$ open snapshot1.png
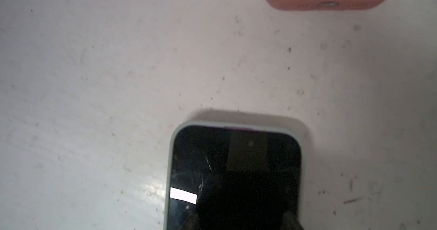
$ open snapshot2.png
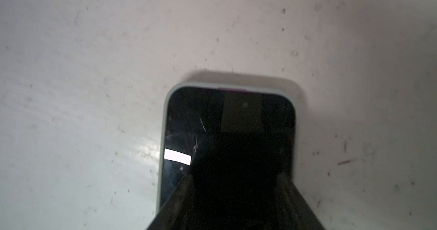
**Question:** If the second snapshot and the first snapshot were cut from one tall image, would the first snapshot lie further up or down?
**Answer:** Up.

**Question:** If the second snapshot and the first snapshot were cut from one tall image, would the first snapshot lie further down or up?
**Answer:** Up.

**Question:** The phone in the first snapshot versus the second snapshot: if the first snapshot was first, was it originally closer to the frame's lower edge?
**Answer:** Yes.

